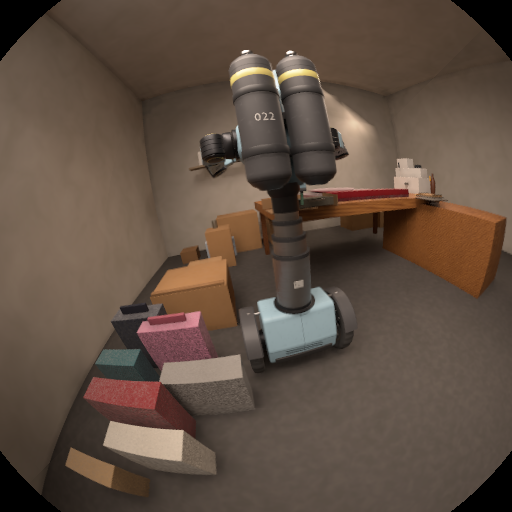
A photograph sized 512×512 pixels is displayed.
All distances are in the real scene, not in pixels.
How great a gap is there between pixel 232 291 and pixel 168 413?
1.131 metres

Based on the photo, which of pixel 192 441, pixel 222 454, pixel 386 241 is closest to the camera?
pixel 192 441

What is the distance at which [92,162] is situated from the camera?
125.9cm

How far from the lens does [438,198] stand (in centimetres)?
126.3

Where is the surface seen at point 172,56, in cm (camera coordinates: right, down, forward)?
(-108.6, -259.6, 137.8)

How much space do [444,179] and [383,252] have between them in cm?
239.4

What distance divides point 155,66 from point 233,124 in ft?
5.367

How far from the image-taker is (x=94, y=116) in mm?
1138

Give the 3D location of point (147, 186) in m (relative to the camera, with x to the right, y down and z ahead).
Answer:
(-1.762, -1.129, 2.671)

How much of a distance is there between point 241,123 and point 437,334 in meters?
1.519

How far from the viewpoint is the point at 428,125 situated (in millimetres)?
2048

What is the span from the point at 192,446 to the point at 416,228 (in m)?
2.385

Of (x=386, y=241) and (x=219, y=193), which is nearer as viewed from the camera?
(x=386, y=241)

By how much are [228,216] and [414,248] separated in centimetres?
245.7

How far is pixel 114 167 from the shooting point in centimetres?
168.2

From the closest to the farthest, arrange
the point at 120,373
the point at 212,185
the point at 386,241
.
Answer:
the point at 120,373 → the point at 386,241 → the point at 212,185

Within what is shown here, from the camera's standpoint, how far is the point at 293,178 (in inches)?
25.78

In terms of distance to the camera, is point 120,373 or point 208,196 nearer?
point 120,373

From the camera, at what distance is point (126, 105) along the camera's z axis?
5.784ft

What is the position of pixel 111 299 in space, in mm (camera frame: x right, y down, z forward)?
(-1360, 410, 1441)

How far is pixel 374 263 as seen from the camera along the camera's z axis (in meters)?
1.847

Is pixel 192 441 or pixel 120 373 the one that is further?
pixel 120 373

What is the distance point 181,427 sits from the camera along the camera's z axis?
505 mm
